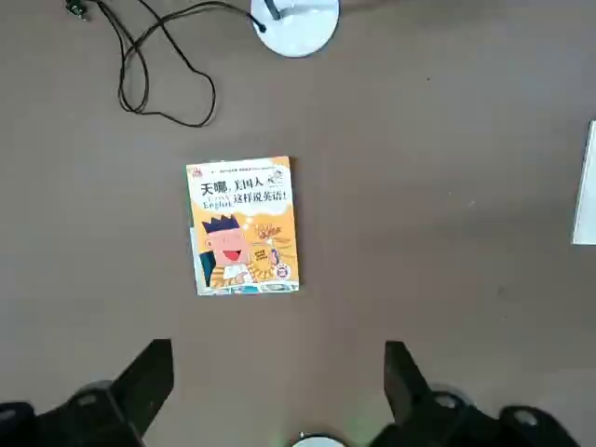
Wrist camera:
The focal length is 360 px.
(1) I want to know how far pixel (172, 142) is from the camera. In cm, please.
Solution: 63.3 cm from the camera.
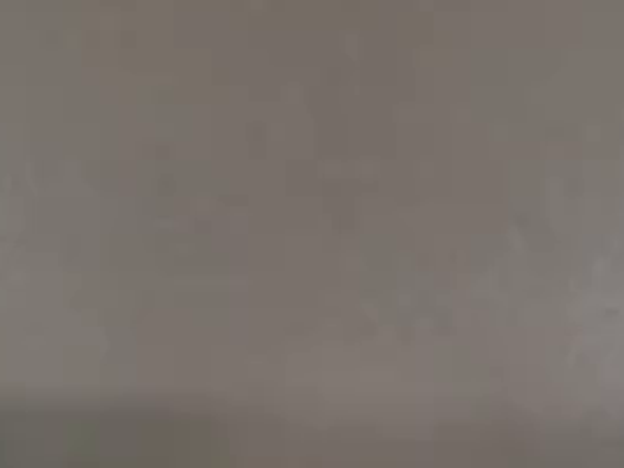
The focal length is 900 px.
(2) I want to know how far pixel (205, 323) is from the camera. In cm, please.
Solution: 15.6 cm from the camera.
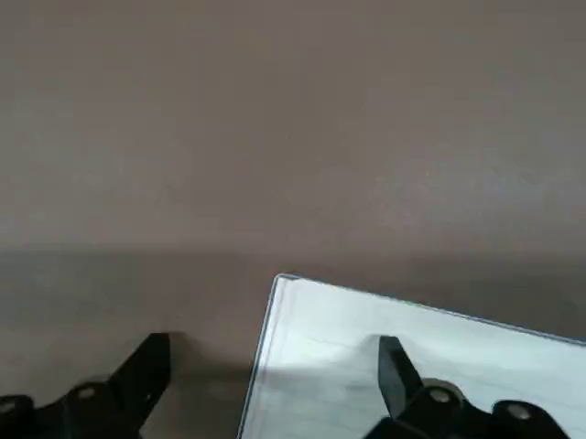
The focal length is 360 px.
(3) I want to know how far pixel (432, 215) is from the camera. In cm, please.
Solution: 15.2 cm from the camera.
